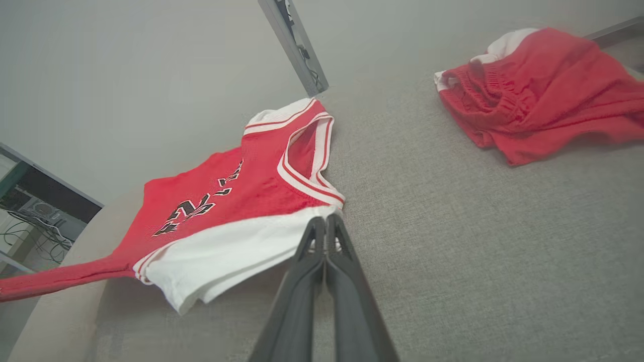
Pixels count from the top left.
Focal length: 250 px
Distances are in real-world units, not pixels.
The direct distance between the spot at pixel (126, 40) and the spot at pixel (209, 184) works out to 22.4 inches.
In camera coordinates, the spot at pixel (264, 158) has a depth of 14.2 inches.
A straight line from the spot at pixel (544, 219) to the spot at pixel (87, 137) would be 46.2 inches long.
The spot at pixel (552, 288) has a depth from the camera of 6.4 inches.
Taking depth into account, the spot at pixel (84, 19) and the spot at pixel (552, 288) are 40.1 inches apart.
